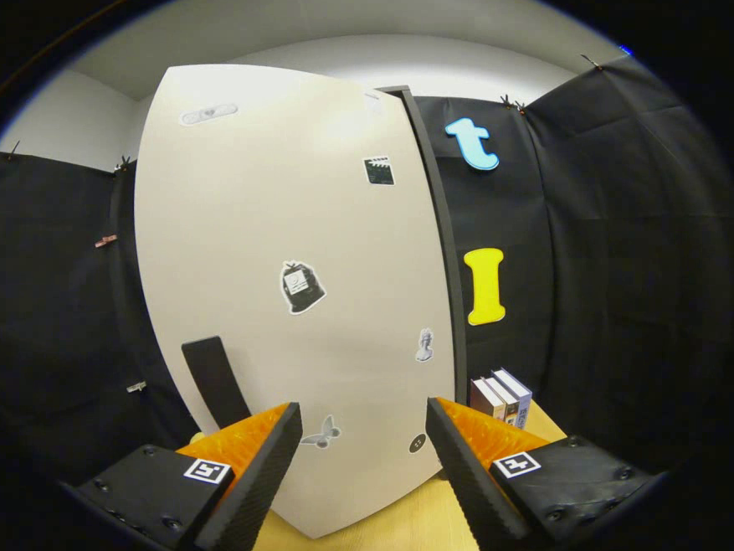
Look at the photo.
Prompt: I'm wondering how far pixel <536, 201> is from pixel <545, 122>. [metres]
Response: Around 0.396 metres.

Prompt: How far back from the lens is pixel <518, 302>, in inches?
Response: Around 35.3 inches.

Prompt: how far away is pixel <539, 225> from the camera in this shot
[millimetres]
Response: Around 868 millimetres.

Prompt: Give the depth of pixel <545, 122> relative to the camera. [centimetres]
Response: Around 73.9 centimetres.

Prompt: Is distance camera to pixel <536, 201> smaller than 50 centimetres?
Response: No.

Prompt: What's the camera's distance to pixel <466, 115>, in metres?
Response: Around 0.836 metres.

